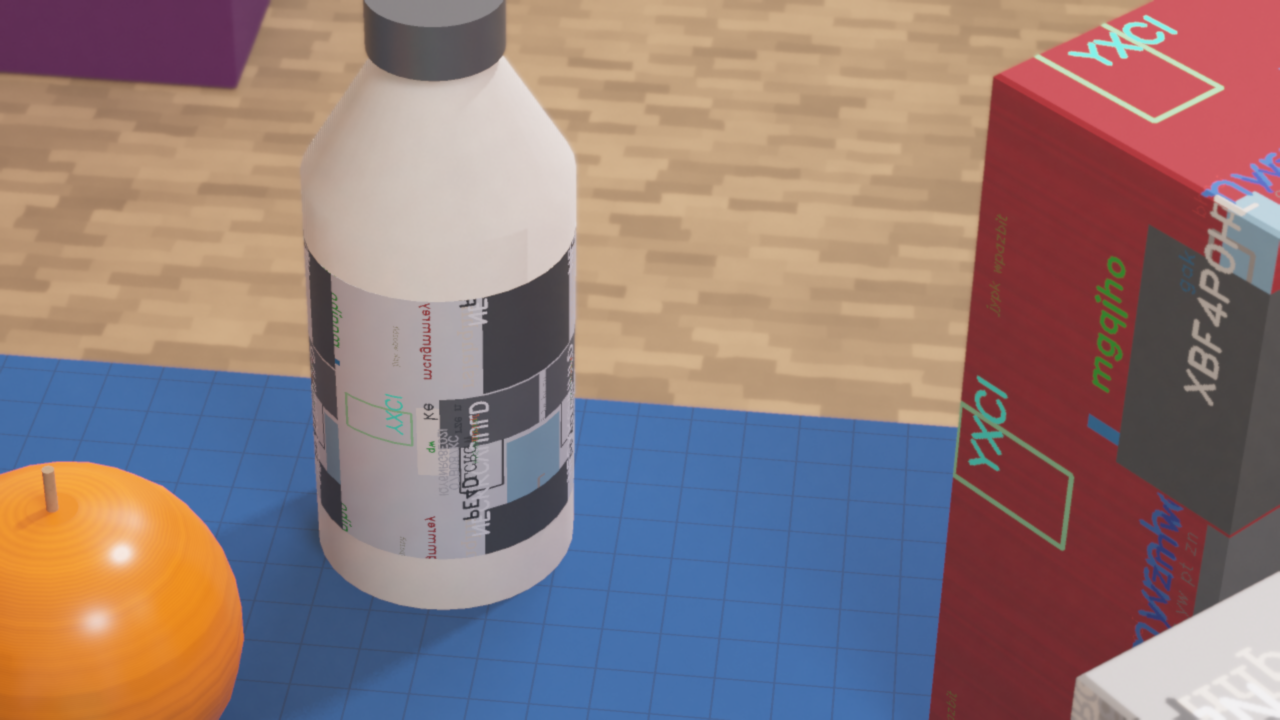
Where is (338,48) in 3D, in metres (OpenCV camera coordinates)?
(-0.209, -0.216, 2.193)

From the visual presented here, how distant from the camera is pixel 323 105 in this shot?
2133 mm

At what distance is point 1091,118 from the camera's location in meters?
0.57

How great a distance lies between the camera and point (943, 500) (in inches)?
29.81

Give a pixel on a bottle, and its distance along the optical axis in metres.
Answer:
(441,314), 0.673 metres

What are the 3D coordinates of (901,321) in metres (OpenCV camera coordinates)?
(0.161, -0.024, 1.945)

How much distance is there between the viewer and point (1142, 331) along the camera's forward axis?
1.884 feet

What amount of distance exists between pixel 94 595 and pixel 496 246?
0.11m

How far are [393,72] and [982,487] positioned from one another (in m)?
0.15

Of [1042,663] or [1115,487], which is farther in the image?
[1042,663]

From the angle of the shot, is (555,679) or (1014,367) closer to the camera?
(1014,367)

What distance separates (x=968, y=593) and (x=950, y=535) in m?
0.01

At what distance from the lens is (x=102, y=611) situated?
630 millimetres

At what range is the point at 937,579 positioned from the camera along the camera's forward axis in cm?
73.4

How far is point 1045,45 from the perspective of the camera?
7.265 ft

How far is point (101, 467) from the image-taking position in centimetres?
66.2

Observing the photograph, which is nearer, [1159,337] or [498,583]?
[1159,337]

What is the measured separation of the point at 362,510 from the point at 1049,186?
20.2 centimetres
